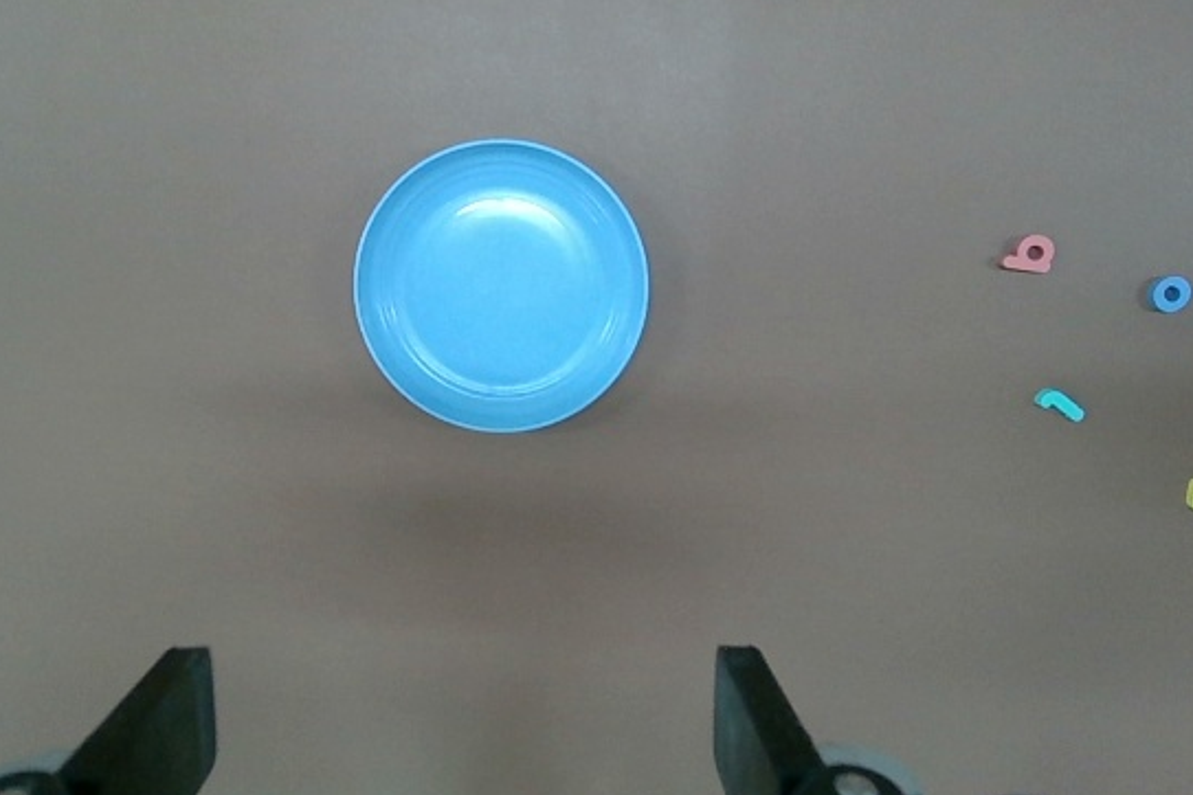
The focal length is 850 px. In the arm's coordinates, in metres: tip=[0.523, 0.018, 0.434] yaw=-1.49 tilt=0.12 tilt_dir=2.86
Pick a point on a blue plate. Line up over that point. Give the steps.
Blue plate: pixel (502, 317)
Spot straight below the gripper: (532, 309)
Offset right in the picture ≈ -0.021 m
Offset up in the picture ≈ -0.005 m
Picture right, in the arm's axes = (cos(yaw), sin(yaw)) = (cos(-1.49), sin(-1.49)) = (0.081, -0.997)
Picture up, in the arm's axes = (-sin(yaw), cos(yaw)) = (0.997, 0.081)
Move = offset right × picture right + offset up × picture up = -0.021 × (0.081, -0.997) + (-0.005) × (0.997, 0.081) = (-0.007, 0.021) m
Goal = tip + move = (0.523, 0.018) + (-0.007, 0.021) = (0.516, 0.039) m
Distance to move = √((-0.007)² + 0.021²) = 0.022 m
Lined up already (within 0.02 m)? 0.022 ≥ 0.02, so no
